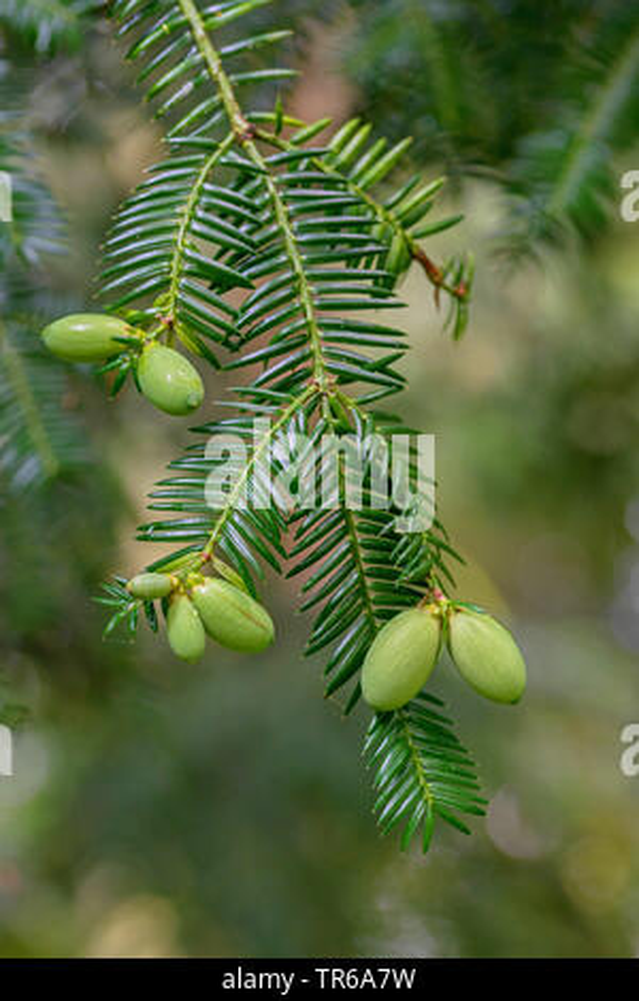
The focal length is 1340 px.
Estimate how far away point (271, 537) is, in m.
0.325
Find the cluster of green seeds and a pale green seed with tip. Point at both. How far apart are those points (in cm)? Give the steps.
Cluster of green seeds: at (424, 646), depth ≈ 30.7 cm
Pale green seed with tip: at (486, 657), depth ≈ 30.8 cm
Gap in the image plane ≈ 1.5 cm
Depth gap = 30.8 - 30.7 = 0.1 cm
Straight-line distance = √(gap in the image plane² + depth gap²) = √(1.5² + 0.1²) = 1.5 cm
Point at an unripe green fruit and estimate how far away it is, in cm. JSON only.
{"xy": [401, 659], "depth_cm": 30.6}
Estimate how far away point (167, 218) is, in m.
0.359
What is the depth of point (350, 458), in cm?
32.9
